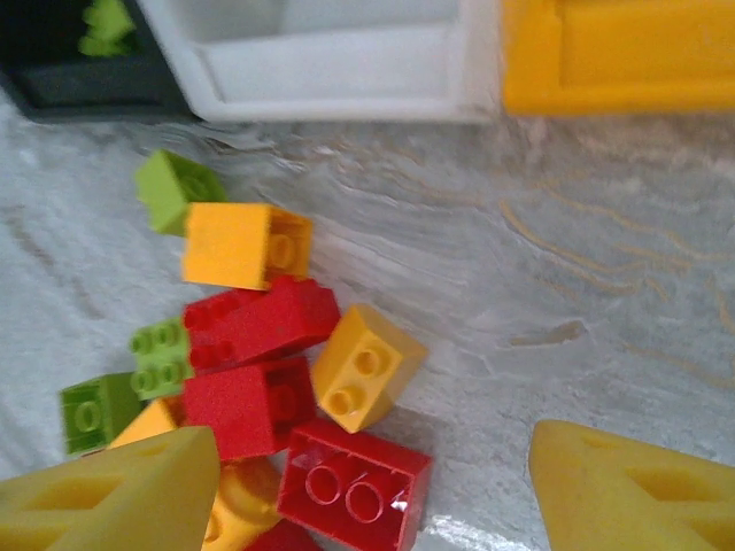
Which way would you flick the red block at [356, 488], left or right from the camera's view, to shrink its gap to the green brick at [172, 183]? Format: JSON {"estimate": "left"}
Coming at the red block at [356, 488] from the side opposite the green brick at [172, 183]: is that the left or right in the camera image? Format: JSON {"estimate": "right"}
